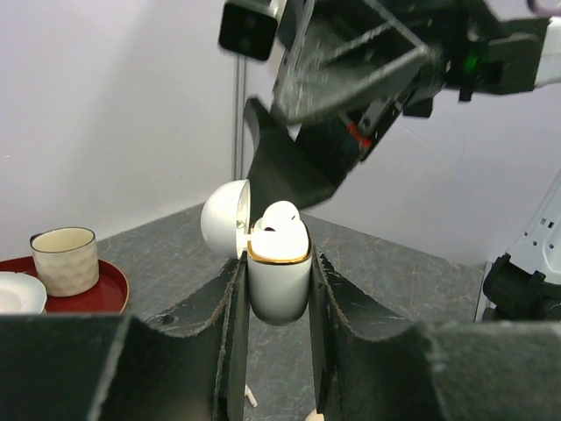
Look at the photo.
Along the camera's viewing axis, the lid near (223, 220) is 13.2 centimeters out.
Along the camera's viewing axis, the white earbud near (282, 215) is 13.7 centimeters out.
Along the camera's viewing axis, the spot at (369, 203) is 87.4 centimeters out.
Along the camera's viewing axis, the spot at (221, 93) is 95.3 centimeters out.
Along the camera's viewing axis, the case near (279, 279) is 12.2 centimeters out.
Along the camera's viewing axis, the spot at (56, 24) is 58.7 centimeters out.
The distance between the camera and the spot at (88, 309) comes out to 52.6 centimeters.
